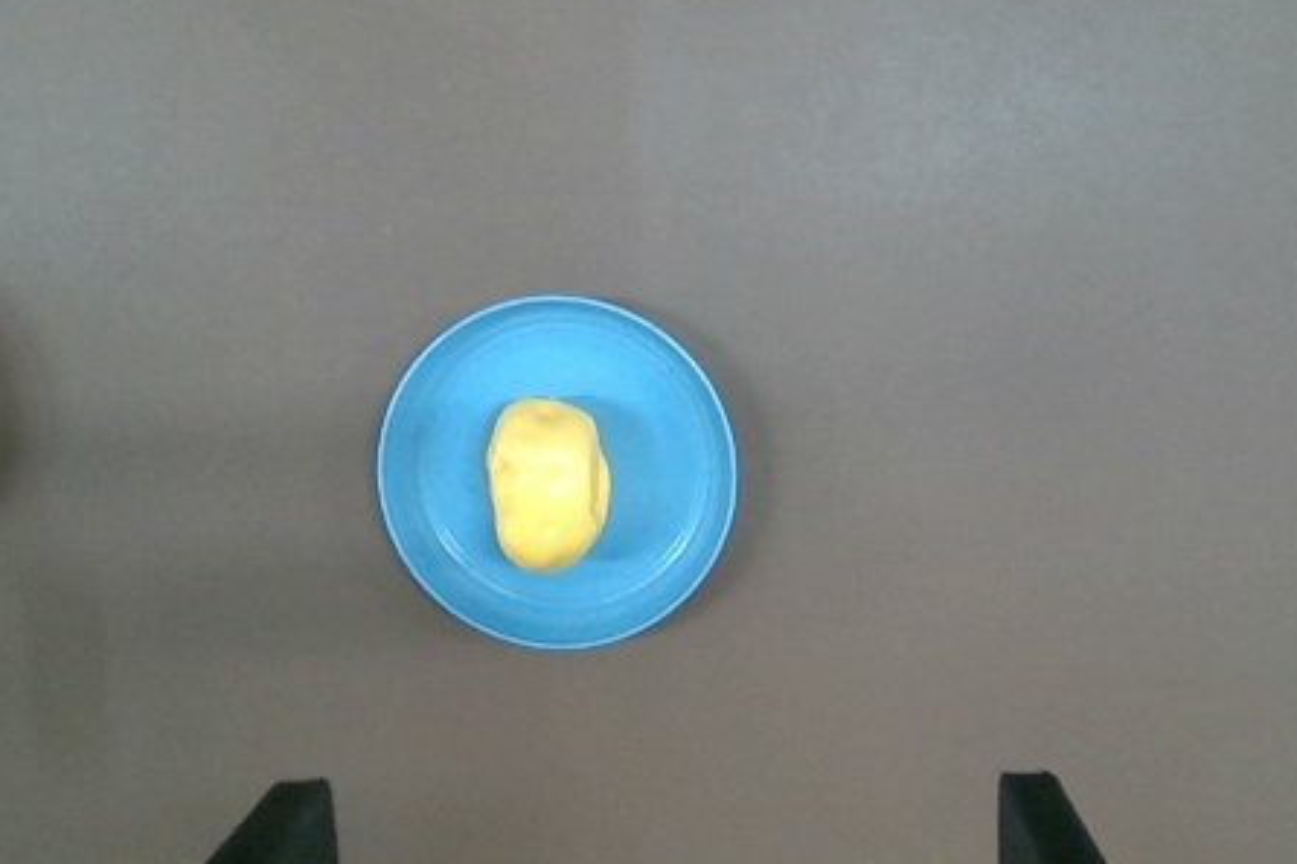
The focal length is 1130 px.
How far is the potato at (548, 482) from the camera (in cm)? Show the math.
True size ≈ 9.0 cm
Edge pixels: (548, 400), (548, 568)
Apparent size = 568 − 400 = 168 px
Depth = focal length × true size ÷ apparent size = 1130 × 9.0 ÷ 168 = 60.5 cm
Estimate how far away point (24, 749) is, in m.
0.672
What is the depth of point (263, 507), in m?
0.649
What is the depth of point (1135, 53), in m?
0.608
